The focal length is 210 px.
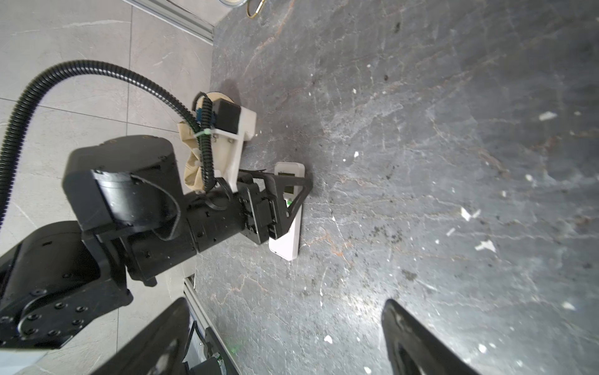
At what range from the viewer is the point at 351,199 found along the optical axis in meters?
0.245

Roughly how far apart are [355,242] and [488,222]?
0.378 feet

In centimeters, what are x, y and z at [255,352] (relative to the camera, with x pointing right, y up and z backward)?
(-5.6, -27.9, -38.1)

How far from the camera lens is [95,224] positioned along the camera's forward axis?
0.487 feet

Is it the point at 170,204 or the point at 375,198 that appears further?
the point at 375,198

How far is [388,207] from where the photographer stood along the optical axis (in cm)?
21.4

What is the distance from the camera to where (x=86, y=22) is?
47.4 cm

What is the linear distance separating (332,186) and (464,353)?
0.594 ft

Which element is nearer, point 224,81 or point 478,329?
point 478,329

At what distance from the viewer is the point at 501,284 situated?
0.501ft

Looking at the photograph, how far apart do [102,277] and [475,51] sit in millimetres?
332

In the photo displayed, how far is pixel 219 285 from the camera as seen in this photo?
1.651ft

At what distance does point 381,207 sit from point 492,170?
3.51 inches

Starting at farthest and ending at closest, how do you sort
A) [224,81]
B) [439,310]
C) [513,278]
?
[224,81] → [439,310] → [513,278]

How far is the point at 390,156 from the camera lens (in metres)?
0.214

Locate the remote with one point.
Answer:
(291, 235)

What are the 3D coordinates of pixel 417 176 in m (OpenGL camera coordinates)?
(0.122, 0.010, -0.195)

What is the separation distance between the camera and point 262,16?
1.288 ft
